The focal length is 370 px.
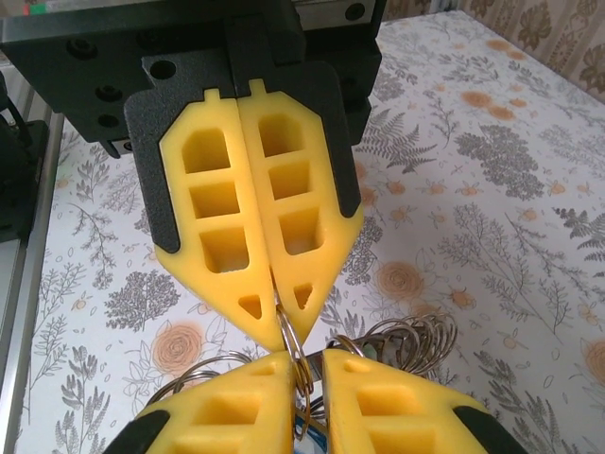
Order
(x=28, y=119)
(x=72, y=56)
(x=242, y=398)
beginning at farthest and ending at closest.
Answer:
(x=28, y=119), (x=72, y=56), (x=242, y=398)

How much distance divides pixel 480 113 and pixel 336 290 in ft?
1.10

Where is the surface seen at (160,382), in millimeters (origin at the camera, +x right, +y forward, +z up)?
(-109, 276, -117)

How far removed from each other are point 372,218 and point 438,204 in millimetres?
72

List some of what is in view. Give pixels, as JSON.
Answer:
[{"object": "keyring", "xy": [416, 342]}, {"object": "wire ring", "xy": [285, 329]}]

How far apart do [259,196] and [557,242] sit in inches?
14.45

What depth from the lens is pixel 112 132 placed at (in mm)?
121

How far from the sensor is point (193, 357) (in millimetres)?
288

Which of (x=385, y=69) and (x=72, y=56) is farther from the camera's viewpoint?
(x=385, y=69)

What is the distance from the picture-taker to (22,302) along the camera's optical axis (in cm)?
32.1

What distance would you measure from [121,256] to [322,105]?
0.32 metres

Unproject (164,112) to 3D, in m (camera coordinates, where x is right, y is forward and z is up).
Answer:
(-0.034, 0.087, 0.027)

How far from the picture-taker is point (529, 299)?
315 mm

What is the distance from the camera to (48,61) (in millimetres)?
90

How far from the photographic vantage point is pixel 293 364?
3.30 inches

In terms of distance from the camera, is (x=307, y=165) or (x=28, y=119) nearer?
(x=307, y=165)

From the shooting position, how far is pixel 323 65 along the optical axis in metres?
0.09

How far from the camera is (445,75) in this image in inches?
21.75
